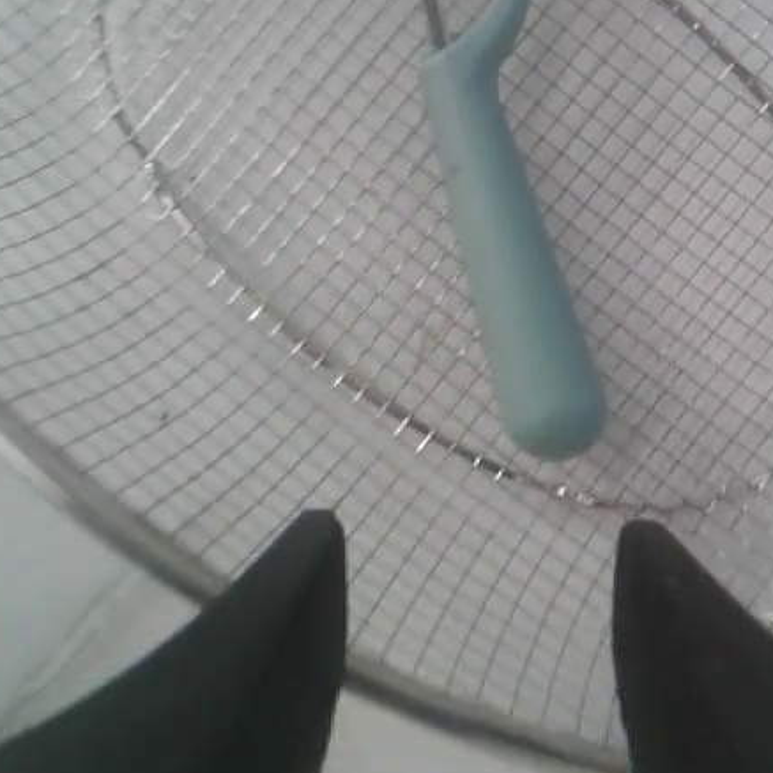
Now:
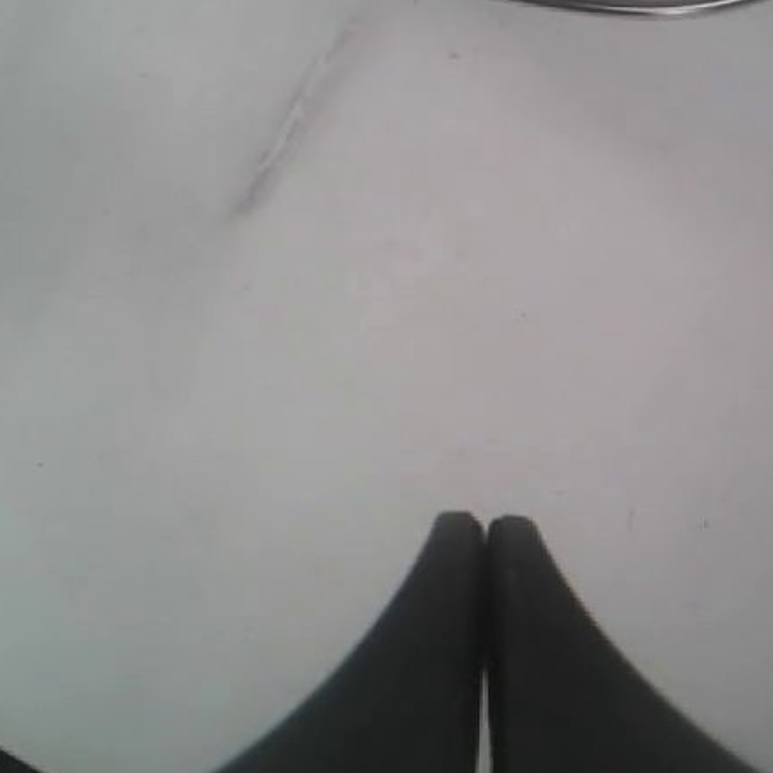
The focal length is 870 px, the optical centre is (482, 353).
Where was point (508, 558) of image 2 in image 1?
on the gripper
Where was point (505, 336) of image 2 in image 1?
out of view
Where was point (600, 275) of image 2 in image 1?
out of view
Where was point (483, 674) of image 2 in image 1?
on the gripper
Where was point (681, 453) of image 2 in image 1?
out of view
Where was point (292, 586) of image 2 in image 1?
out of view
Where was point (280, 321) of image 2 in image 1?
out of view
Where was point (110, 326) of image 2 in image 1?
out of view
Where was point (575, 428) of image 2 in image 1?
out of view
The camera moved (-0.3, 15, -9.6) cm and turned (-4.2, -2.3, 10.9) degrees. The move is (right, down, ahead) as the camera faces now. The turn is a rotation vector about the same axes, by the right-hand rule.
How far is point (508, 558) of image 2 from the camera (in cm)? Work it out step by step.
Same point in image 1: it moves with the camera, so can't triangulate
Estimated depth ≈ 10.1 cm
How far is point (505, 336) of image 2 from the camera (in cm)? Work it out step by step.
Same point in image 1: out of view, so can't triangulate
Estimated depth ≈ 30.9 cm
